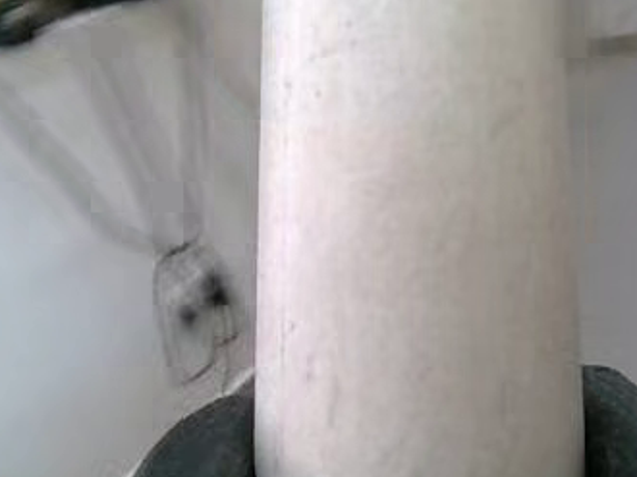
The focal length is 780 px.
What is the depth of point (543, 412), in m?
0.072
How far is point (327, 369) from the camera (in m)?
0.071
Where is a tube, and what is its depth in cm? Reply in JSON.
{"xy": [419, 317], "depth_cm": 6.9}
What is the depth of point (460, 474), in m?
0.069
